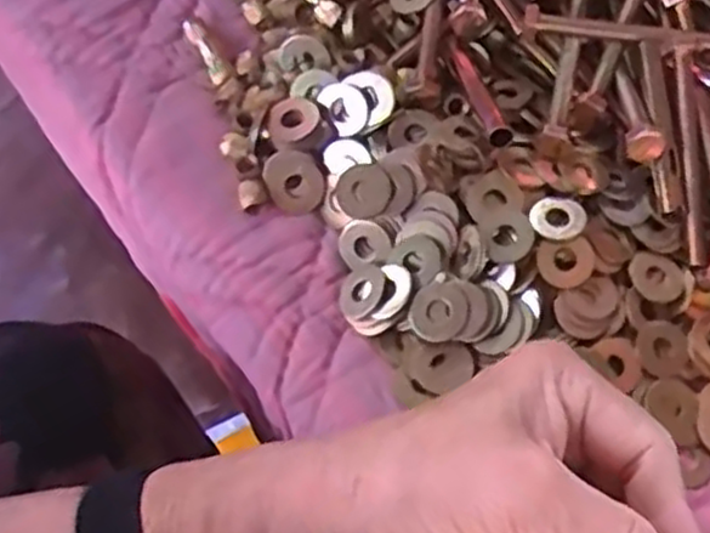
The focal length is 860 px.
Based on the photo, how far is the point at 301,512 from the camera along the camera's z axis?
25.9 cm

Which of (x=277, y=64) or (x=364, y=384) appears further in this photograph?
(x=277, y=64)

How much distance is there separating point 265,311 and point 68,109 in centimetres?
14.3

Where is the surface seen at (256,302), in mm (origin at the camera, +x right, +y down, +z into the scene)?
(-41, 16, 377)

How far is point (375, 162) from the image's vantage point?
0.390m

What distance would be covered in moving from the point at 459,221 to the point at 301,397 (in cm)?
10.0

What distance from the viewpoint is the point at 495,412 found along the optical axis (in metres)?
0.252

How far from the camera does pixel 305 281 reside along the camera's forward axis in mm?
382

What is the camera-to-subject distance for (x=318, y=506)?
10.12 inches

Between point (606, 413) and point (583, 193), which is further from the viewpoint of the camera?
point (583, 193)

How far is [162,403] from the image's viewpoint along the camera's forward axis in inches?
14.69

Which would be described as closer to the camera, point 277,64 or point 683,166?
point 683,166

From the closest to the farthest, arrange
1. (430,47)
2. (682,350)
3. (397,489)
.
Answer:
(397,489) → (682,350) → (430,47)

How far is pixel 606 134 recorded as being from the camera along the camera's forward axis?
39.7cm

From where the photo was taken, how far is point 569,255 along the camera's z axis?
1.190ft

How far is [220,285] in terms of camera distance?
0.383m

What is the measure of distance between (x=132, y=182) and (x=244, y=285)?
0.260 feet

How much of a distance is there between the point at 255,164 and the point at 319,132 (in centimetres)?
3.2

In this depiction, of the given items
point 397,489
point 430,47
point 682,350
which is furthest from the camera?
point 430,47

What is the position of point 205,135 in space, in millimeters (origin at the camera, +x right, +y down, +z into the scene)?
(-68, -60, 411)

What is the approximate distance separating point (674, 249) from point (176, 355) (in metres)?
0.549

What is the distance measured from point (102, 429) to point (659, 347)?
231mm

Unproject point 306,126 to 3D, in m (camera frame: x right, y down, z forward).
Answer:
(-0.021, -0.063, 0.396)
